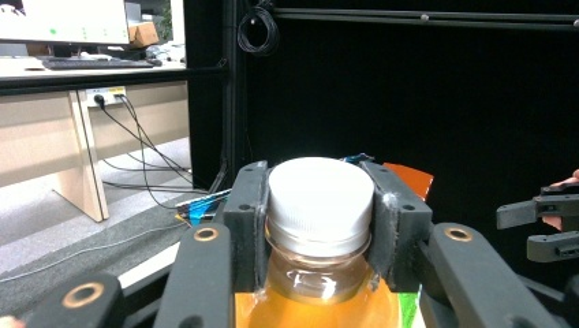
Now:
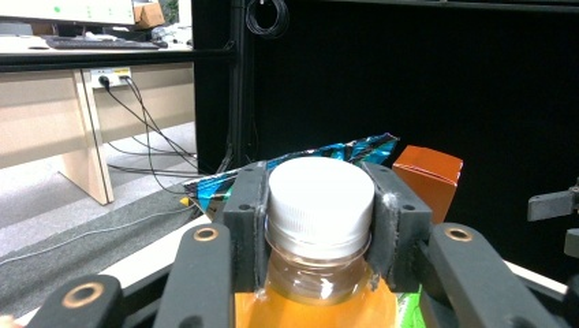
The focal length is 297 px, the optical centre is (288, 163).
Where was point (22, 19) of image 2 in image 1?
[19, 41]
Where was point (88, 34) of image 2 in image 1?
[83, 54]
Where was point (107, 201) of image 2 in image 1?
[102, 218]
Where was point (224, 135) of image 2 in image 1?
[218, 150]
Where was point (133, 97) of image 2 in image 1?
[127, 115]
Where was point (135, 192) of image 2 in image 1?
[130, 208]
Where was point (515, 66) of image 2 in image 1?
[495, 79]
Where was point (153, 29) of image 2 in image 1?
[147, 48]
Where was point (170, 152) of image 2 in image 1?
[164, 167]
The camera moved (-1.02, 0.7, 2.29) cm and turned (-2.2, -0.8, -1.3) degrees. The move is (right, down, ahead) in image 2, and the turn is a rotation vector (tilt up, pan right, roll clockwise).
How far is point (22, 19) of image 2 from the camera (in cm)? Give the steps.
Match in image 1: (19, 41)
Lens distortion: small
With the camera's turn undone = (19, 41) rotated by (2.2, 0.8, 1.3) degrees = (25, 23)
Parallax in y = 23 - 19 = 4 px, too small to triangulate
Estimated depth ≈ 129.2 cm
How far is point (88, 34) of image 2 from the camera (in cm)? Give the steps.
Match in image 1: (83, 54)
Lens distortion: small
With the camera's turn undone = (83, 54) rotated by (2.2, 0.8, 1.3) degrees = (89, 37)
Parallax in y = 37 - 34 = 3 px, too small to triangulate
Estimated depth ≈ 159.6 cm
